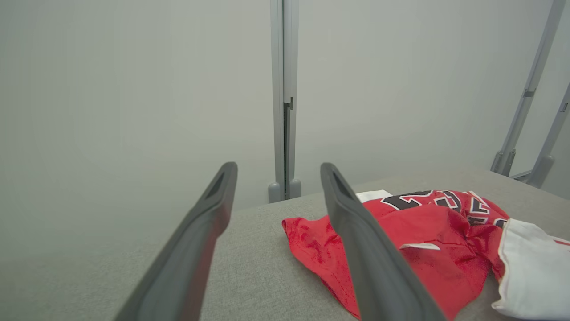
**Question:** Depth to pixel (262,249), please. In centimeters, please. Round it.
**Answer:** 28cm

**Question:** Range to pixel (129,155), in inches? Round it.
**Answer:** 20in

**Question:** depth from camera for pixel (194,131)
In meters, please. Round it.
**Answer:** 0.55m

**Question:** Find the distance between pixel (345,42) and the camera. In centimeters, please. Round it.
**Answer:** 58cm

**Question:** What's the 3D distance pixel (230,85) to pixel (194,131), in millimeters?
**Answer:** 145mm

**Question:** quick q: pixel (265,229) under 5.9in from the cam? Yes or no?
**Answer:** no

